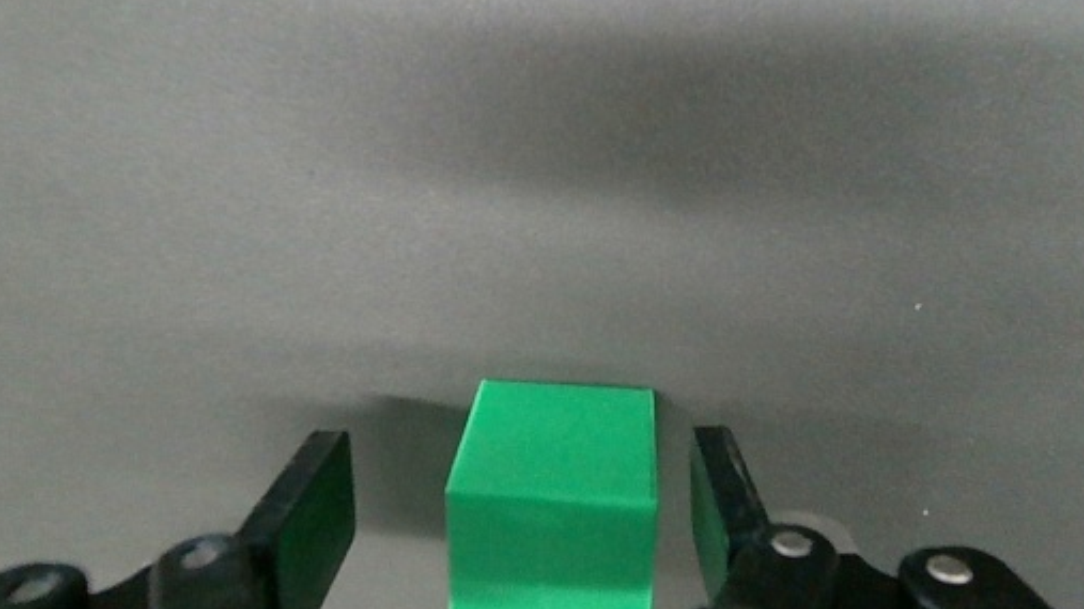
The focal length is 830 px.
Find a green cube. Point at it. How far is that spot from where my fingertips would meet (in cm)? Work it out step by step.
Where the fingertips would meet: at (523, 501), depth ~ 16.4 cm
Green cube: at (552, 548), depth ~ 13.6 cm
Forward = object depth - fingertip depth = 13.6 - 16.4 = -2.8 cm
Right of the fingertips ~ 0.7 cm
Down from the fingertips ~ -0.3 cm
Total distance = sqrt(forward**2 + right**2 + down**2) = sqrt((-2.8)**2 + 0.7**2 + (-0.3)**2) = 2.9 cm
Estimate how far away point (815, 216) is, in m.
0.149
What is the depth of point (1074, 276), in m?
0.149
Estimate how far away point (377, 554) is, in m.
0.178
